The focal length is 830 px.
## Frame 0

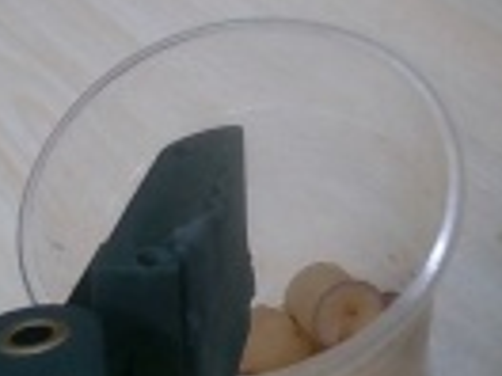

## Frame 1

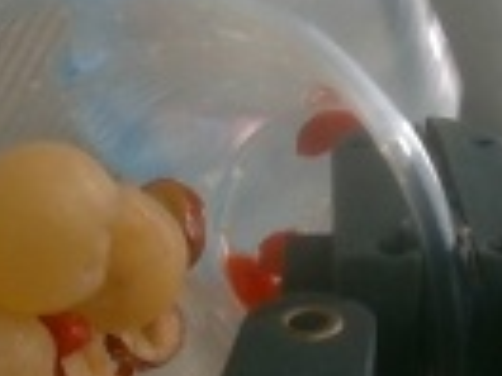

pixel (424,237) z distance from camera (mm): 83
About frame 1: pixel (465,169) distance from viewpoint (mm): 94
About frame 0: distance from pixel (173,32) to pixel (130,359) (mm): 227
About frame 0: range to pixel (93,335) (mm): 70
